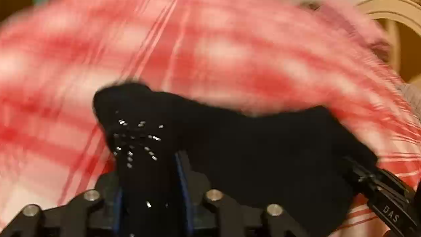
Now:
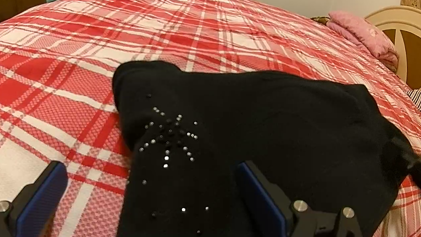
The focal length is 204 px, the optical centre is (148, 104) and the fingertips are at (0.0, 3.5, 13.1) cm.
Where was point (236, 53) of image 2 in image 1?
[215, 62]
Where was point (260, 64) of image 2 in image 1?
[238, 75]
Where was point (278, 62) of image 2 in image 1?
[257, 70]
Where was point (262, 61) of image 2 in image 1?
[240, 71]
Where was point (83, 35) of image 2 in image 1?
[69, 54]
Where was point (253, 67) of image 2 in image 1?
[229, 80]
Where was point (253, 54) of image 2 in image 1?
[233, 63]
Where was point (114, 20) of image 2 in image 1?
[98, 33]
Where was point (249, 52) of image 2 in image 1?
[228, 60]
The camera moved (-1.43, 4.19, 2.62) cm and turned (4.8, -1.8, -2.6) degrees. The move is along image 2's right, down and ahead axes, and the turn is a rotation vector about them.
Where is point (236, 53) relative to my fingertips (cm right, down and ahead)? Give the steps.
Match in image 1: (215, 62)
Lens distortion: too large to triangulate
Depth by eye ~ 26.3 cm
Right of the camera ~ 12.5 cm
Down from the camera ~ -7.3 cm
From the fingertips = (right, down, depth) - fingertips = (12.5, -7.3, 26.3) - (0.0, 3.5, 13.1) = (12.5, -10.8, 13.2) cm
Between the fingers? no
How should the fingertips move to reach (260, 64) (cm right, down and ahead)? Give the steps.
Match in image 1: (238, 75)
Lens distortion: too large to triangulate
Depth by eye ~ 24.3 cm
Right of the camera ~ 15.2 cm
Down from the camera ~ -5.4 cm
From the fingertips = (right, down, depth) - fingertips = (15.2, -5.4, 24.3) - (0.0, 3.5, 13.1) = (15.2, -8.9, 11.2) cm
Between the fingers? no
